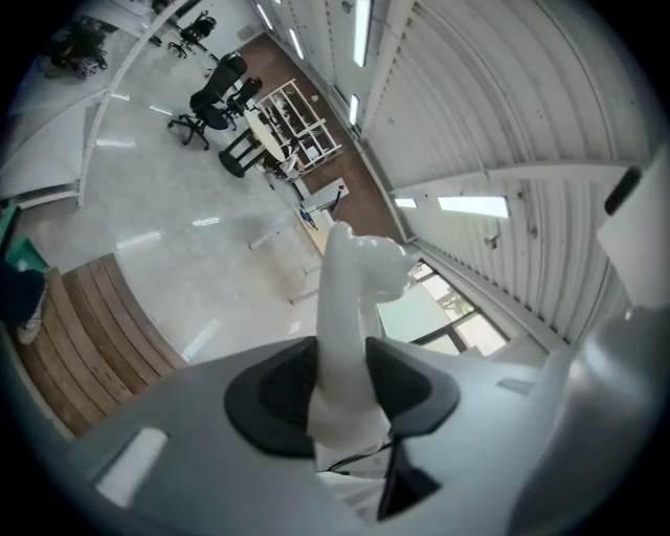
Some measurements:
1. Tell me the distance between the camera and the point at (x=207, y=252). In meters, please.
Looks like 1.095 meters.
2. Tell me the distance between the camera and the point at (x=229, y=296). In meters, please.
Looks like 1.132 meters.
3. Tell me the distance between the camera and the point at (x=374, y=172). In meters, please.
Looks like 4.095 meters.
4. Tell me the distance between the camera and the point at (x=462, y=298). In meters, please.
Looks like 2.439 meters.
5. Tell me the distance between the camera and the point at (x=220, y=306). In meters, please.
Looks like 1.011 meters.
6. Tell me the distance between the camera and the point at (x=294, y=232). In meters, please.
Looks like 3.025 meters.
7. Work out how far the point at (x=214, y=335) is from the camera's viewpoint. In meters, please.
Roughly 0.855 meters from the viewpoint.
